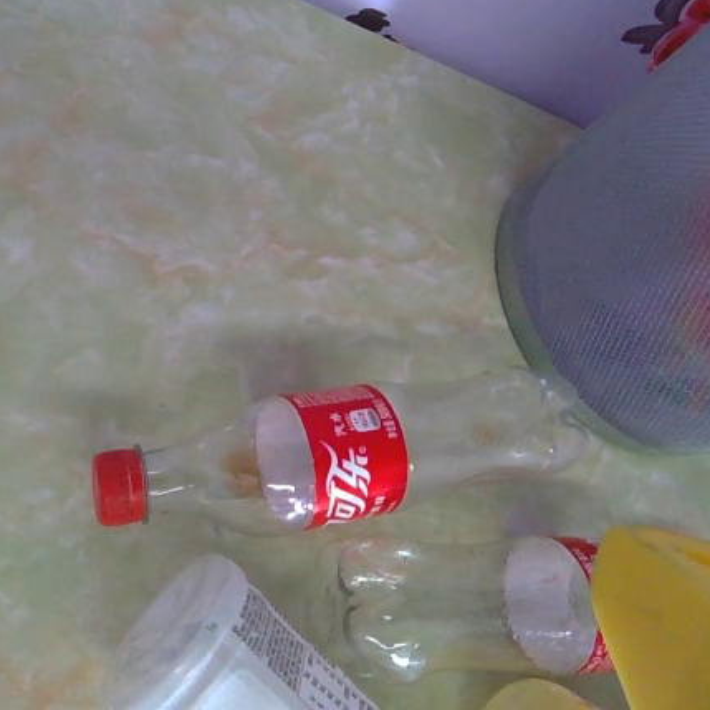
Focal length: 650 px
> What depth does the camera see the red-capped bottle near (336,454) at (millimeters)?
About 269mm
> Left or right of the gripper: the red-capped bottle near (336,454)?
Right
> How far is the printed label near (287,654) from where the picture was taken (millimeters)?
About 240mm
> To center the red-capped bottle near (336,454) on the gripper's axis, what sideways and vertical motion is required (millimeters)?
27mm right / 110mm down
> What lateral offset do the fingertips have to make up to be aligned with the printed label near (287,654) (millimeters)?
7mm right
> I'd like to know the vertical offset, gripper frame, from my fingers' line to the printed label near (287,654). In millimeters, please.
155mm down
